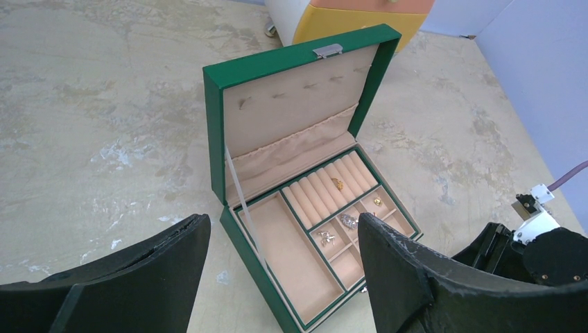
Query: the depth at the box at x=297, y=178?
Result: about 15.8 in
